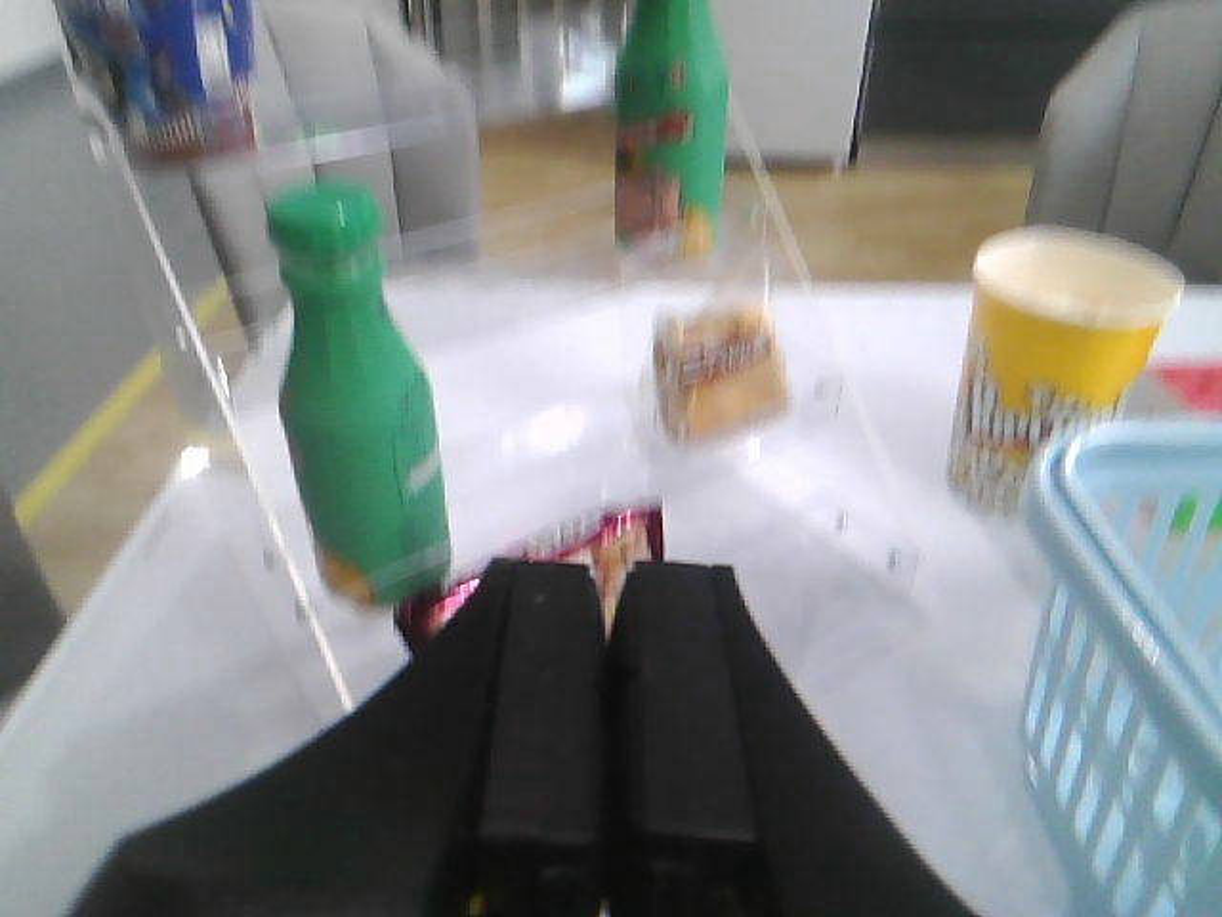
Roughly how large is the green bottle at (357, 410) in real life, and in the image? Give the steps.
Physical size ≈ 19.1 cm
Endpoints: (306, 185), (401, 599)
Size in the image = sqrt((401 - 306)^2 + (599 - 185)^2) = 425 px
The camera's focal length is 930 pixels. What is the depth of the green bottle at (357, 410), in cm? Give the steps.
Depth = focal length * physical size / size in the image = 930 * 19.1 / 425 = 41.8 cm
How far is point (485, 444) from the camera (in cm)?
73.2
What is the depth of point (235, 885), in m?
0.058
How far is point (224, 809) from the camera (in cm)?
6.6
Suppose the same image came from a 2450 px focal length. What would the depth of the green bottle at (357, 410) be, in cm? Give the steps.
Depth = focal length * physical size / size in the image = 2450 * 19.1 / 425 = 110.1 cm
